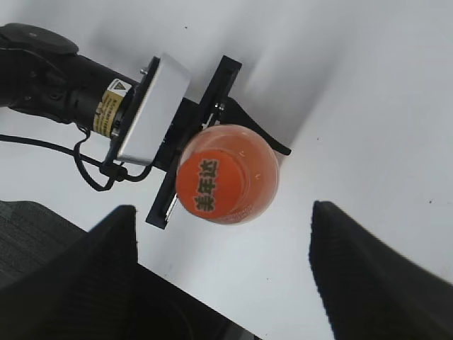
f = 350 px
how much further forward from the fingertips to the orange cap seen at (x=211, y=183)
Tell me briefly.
It's 3.2 centimetres.
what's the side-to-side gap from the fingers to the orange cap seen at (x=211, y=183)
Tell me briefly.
About 0.5 centimetres left, I think.
